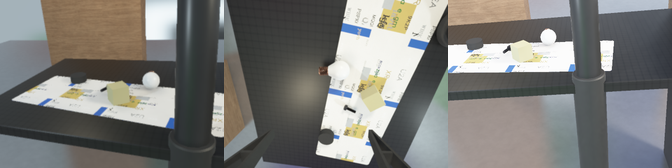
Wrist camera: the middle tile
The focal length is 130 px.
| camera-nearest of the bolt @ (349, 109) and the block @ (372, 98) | block |
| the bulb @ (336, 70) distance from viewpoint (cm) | 32.8 |
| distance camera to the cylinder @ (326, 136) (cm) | 46.1 |
